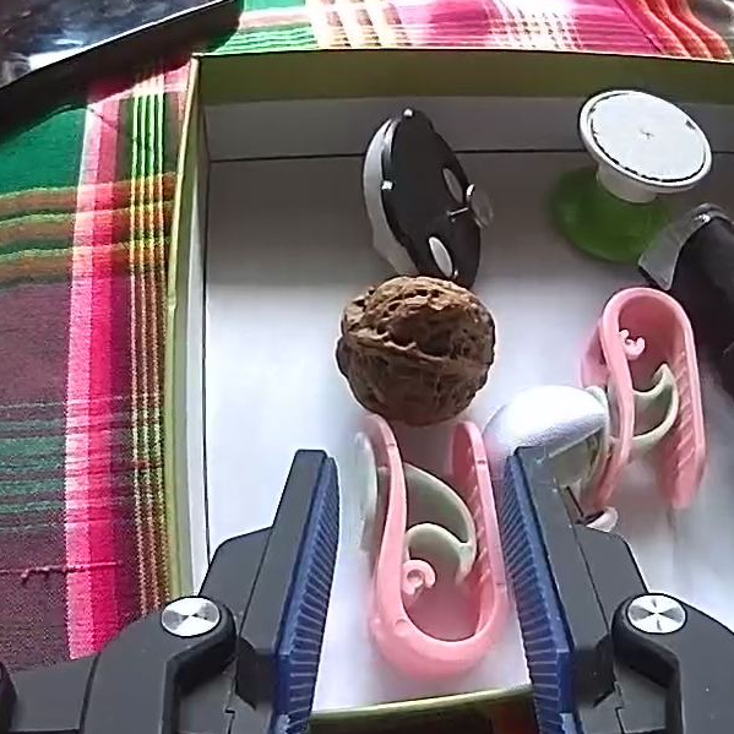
**Question:** Using only one horizontal arrow key, which one, left or right, walks a crosshair from the black phone at x=134, y=1 onto the walnut at x=419, y=338?
**Answer:** right

**Question:** Assuming identical actual sizes, which would cover fewer pixels: the black phone at x=134, y=1 or the walnut at x=419, y=338?
**Answer:** the black phone

**Question:** Suppose the lens faces north horizontally: is the black phone at x=134, y=1 more to the east or west of the image centre?
**Answer:** west

